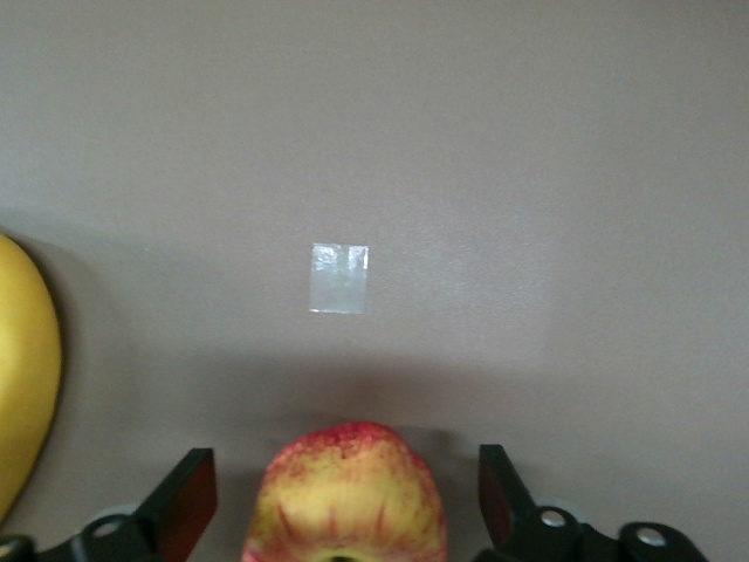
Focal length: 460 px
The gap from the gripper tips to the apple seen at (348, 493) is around 22 millimeters.
